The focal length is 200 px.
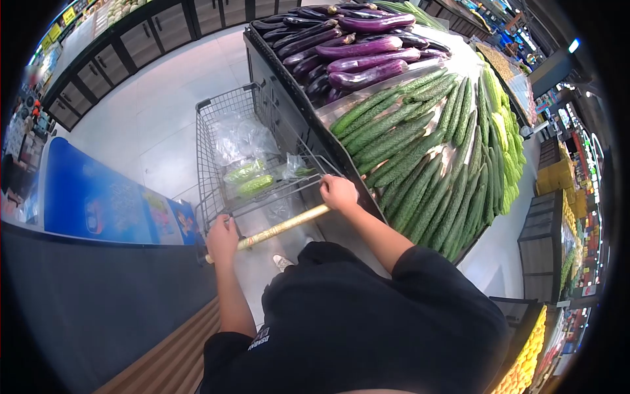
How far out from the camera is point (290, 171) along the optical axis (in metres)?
0.867

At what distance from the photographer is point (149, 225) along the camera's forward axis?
64.3cm

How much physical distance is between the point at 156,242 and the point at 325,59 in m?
0.999

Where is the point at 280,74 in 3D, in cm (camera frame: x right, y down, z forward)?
(-11.9, -51.9, 74.6)

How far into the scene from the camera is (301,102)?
72.2 cm

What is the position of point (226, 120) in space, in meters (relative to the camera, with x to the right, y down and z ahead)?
(-0.444, -0.410, 0.979)

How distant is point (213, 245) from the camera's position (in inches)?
17.82

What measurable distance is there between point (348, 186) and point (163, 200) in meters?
0.968

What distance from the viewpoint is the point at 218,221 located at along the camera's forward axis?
487 mm

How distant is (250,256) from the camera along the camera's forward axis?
126.3cm

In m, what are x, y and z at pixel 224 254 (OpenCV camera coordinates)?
(-0.202, 0.141, 0.441)

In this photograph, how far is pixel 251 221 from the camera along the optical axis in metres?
1.374

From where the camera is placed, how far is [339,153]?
27.14 inches

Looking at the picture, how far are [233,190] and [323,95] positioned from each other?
649mm

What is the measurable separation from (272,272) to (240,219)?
431 mm

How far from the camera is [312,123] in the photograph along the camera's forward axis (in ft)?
2.339

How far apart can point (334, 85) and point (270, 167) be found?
592 millimetres
